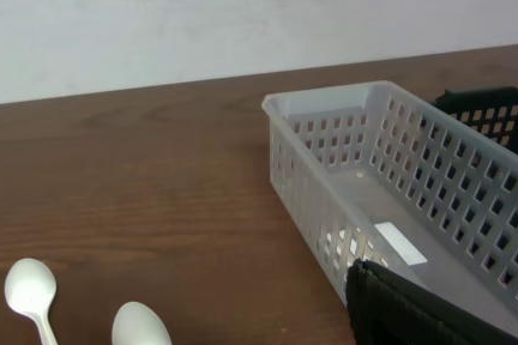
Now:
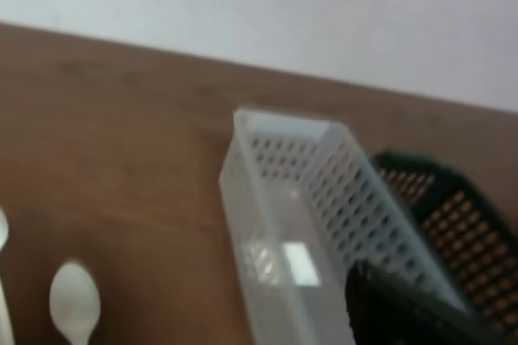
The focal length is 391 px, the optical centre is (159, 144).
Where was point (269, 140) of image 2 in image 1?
[311, 122]
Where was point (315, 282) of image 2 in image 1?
[422, 257]
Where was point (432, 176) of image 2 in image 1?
[515, 107]
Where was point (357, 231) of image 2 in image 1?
[447, 188]
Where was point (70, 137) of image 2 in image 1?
[104, 181]
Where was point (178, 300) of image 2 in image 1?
[261, 315]
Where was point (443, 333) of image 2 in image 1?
on the gripper
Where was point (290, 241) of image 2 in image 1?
[377, 222]
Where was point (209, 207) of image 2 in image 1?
[268, 211]
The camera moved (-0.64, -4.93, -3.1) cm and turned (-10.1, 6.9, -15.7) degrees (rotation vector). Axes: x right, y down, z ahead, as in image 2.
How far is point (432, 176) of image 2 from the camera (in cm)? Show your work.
Same point in image 1: (515, 107)
Lens distortion: small
Corrected for the turn = (515, 107) rotated by (10.1, -6.9, 15.7) degrees = (446, 128)
Shift in y = 128 − 176 = -48 px
Pixels from centre = 128 − 144 = -16 px
Depth = (focal length × move down − pixels from centre × move ahead) ÷ shift = (391 × (-4.93) − (-16) × (-3.1)) ÷ (-48) = (-1927.63 − 49.6) ÷ (-48) = -1977.23 ÷ (-48) = 41.2 cm
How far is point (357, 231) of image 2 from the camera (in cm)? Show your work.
Same point in image 1: (447, 188)
Lens distortion: small
Corrected for the turn = (447, 188) rotated by (10.1, -6.9, 15.7) degrees = (365, 182)
Shift in y = 182 − 231 = -49 px
Pixels from centre = 182 − 144 = 38 px
Depth = (focal length × move down − pixels from centre × move ahead) ÷ shift = (391 × (-4.93) − 38 × (-3.1)) ÷ (-49) = (-1927.63 − (-117.8)) ÷ (-49) = -1809.83 ÷ (-49) = 36.9 cm
